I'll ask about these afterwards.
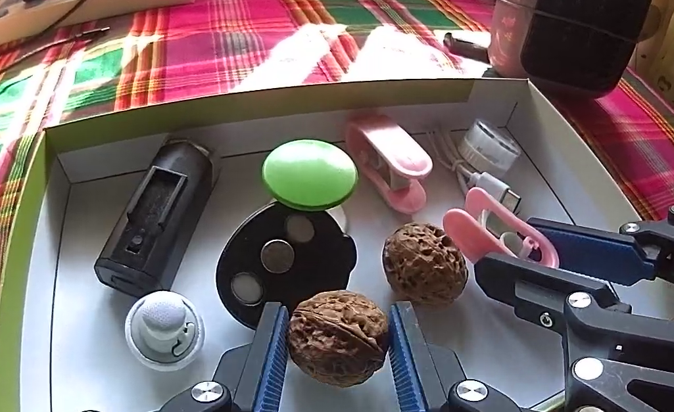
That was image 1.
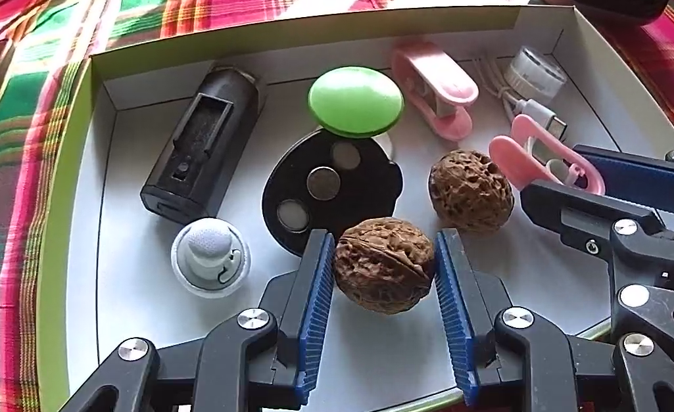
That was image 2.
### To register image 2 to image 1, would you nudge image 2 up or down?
Down

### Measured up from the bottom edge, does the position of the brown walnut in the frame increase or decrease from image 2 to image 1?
Decrease

